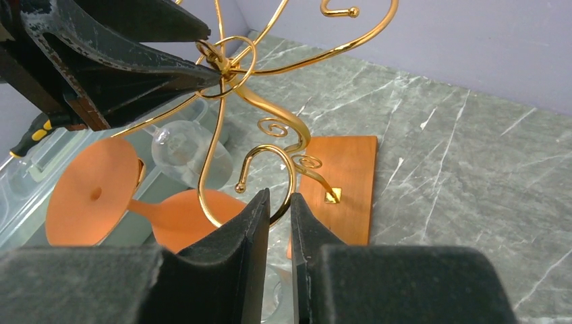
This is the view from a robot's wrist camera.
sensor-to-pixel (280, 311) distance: 416mm.
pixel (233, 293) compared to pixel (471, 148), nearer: Pixel (233, 293).
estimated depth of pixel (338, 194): 461mm.
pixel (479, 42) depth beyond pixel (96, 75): 260mm.
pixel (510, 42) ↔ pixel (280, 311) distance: 481mm.
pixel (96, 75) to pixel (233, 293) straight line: 143mm.
